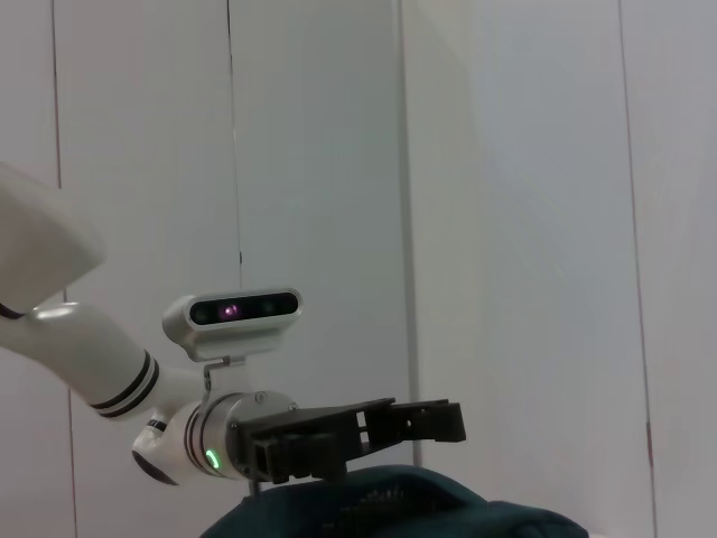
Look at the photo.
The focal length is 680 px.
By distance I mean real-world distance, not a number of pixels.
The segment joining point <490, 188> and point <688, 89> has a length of 0.41 meters.
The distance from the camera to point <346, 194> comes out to 1.46 meters.
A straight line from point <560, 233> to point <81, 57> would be 1.09 meters long.
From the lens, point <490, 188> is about 1.02 meters away.
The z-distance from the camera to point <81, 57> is 1.42 meters.
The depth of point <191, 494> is 1.46 meters.
